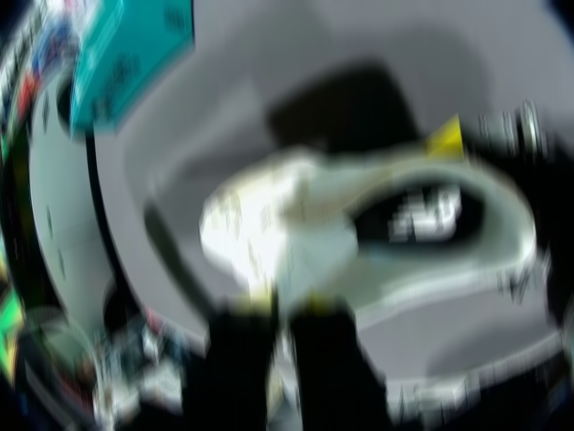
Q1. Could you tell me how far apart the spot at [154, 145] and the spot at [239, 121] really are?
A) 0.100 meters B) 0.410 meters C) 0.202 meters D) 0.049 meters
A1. C) 0.202 meters

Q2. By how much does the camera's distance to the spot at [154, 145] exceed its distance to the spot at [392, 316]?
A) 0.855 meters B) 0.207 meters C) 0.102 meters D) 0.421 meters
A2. C) 0.102 meters

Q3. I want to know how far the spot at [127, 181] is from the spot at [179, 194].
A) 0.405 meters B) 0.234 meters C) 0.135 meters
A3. B) 0.234 meters

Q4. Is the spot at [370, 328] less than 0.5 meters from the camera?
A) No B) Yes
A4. B) Yes

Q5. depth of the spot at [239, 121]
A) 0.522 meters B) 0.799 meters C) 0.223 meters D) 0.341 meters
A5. C) 0.223 meters

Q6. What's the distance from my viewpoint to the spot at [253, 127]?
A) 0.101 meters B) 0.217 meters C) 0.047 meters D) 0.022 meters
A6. B) 0.217 meters

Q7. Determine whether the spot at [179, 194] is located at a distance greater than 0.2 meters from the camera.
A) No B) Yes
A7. B) Yes

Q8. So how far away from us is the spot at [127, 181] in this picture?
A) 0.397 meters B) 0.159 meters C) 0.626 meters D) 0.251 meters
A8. A) 0.397 meters

